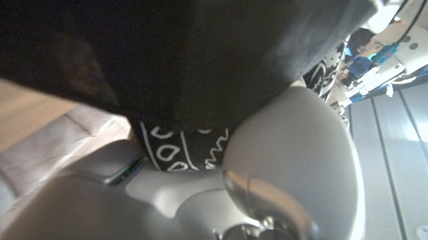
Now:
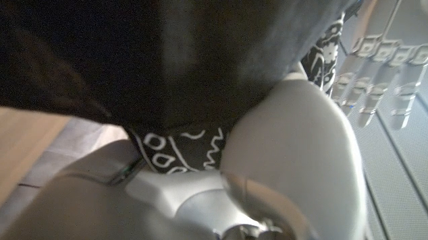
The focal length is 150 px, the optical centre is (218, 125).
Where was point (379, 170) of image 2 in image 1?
out of view
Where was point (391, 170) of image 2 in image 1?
out of view
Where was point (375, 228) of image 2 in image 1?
out of view
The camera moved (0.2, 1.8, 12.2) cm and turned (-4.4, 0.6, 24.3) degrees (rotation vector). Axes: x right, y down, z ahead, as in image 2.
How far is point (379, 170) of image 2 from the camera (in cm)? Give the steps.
In image 1: out of view, so can't triangulate
Estimated depth: about 98.4 cm
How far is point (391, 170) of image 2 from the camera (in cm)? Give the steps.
In image 1: out of view, so can't triangulate
Estimated depth: about 93.9 cm
